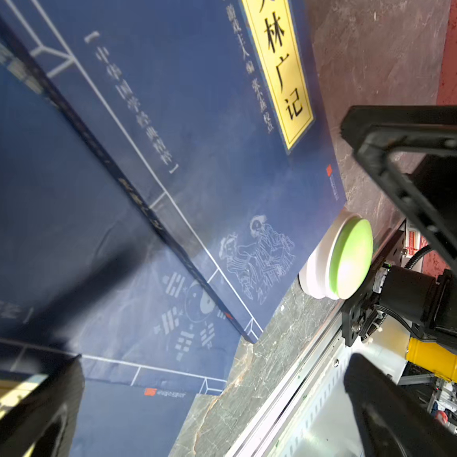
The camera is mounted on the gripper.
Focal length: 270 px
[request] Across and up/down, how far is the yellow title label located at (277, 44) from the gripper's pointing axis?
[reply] It's 3.1 centimetres right and 10.1 centimetres up in the gripper's frame.
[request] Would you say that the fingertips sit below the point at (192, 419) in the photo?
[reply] No.
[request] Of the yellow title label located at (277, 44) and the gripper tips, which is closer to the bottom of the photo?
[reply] The gripper tips are nearer the bottom of the photo than the yellow title label located at (277, 44).
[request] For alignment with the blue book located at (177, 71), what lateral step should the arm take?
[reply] About 1.4 centimetres left.
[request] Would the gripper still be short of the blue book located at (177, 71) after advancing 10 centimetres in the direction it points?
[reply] no
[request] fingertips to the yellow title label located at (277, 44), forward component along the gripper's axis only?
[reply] 9.3 centimetres.
